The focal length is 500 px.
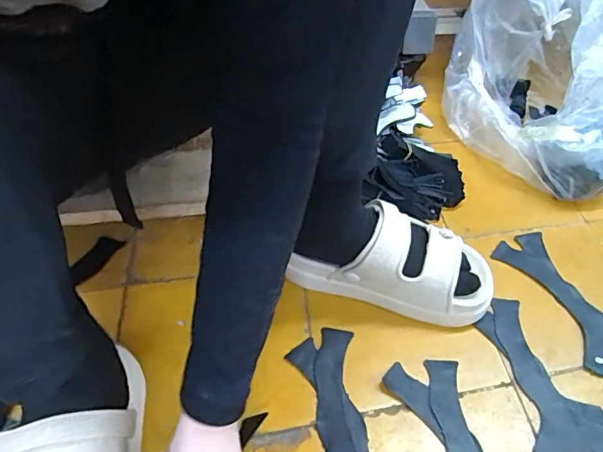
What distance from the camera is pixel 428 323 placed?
551 millimetres

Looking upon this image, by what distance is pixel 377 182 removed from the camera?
0.615 metres

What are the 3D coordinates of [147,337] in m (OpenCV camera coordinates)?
(-0.158, 0.118, 0.569)

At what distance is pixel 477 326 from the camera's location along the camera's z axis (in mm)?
544

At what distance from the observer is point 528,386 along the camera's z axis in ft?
1.609

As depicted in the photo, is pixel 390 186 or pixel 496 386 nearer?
pixel 496 386

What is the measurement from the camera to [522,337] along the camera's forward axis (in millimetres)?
528

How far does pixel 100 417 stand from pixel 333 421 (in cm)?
20.0

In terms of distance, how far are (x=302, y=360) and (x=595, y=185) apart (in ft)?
1.489

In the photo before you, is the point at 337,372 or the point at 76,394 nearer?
the point at 76,394

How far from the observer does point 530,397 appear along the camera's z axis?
48.2cm

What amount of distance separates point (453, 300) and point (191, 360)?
0.936ft

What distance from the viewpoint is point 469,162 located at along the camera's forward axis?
719 millimetres

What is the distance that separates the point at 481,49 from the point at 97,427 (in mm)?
729

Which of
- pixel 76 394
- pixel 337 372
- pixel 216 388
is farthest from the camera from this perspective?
pixel 337 372

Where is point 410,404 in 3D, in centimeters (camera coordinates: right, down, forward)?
(11.1, 17.9, 49.1)

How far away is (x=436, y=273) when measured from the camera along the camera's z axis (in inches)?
20.46

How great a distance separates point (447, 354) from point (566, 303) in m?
0.164

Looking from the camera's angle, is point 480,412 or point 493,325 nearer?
point 480,412

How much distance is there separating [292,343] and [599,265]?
0.400 m

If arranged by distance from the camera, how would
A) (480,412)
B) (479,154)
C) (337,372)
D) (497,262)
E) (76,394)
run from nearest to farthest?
(76,394) < (480,412) < (337,372) < (497,262) < (479,154)

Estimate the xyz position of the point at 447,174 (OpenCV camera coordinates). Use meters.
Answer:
(0.212, -0.075, 0.690)

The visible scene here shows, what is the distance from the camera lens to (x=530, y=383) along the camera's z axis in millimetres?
491
